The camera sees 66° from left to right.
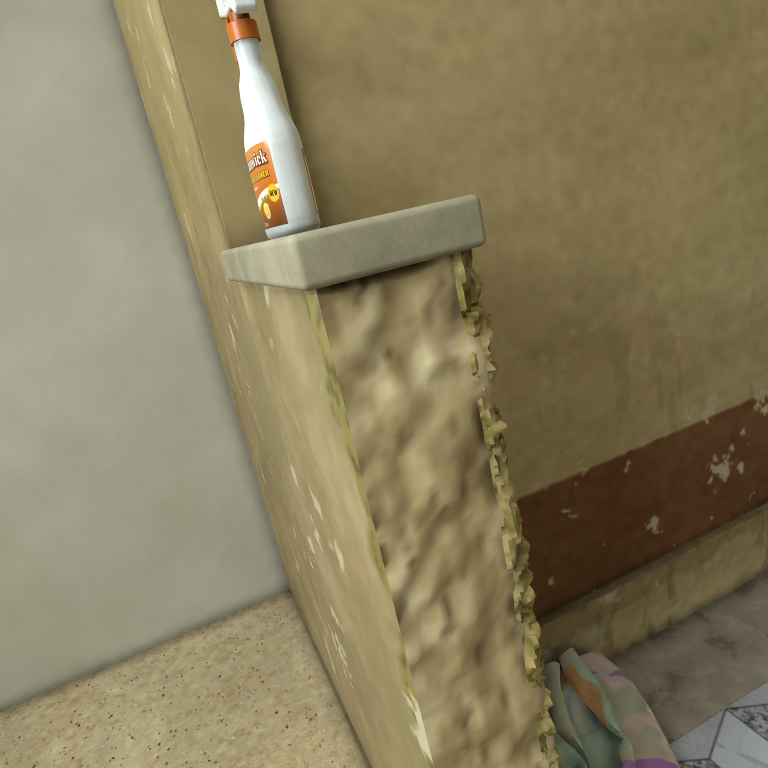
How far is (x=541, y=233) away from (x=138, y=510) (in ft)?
3.788

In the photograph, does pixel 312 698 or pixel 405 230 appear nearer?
pixel 405 230

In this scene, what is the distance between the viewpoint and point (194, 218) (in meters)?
1.051

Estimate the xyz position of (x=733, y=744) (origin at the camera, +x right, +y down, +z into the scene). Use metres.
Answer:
(0.575, 0.593, 0.964)

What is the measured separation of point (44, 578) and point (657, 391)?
144.8 cm

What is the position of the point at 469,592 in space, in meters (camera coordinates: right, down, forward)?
(0.077, 0.187, 0.525)

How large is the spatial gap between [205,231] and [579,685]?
1.020 meters

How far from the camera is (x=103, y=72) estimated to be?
1274 millimetres

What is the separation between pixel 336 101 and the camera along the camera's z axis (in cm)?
80.7

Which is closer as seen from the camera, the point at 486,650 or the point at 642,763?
the point at 486,650

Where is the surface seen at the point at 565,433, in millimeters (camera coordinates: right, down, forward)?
(329, 90, 1063)

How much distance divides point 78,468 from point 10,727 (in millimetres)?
619

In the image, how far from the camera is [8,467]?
1342 mm

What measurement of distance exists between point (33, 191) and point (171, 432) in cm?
61.5

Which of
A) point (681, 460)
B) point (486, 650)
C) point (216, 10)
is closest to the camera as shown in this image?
point (486, 650)

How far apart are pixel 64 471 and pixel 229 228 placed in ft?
3.042

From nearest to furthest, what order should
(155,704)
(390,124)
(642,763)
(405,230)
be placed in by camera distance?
(405,230)
(390,124)
(642,763)
(155,704)

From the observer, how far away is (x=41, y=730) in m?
1.339

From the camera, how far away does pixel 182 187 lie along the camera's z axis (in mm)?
1082

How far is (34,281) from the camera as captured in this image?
1.295 m

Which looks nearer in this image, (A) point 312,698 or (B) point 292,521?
(B) point 292,521

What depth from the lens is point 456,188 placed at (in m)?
0.897

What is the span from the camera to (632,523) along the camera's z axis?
1168mm
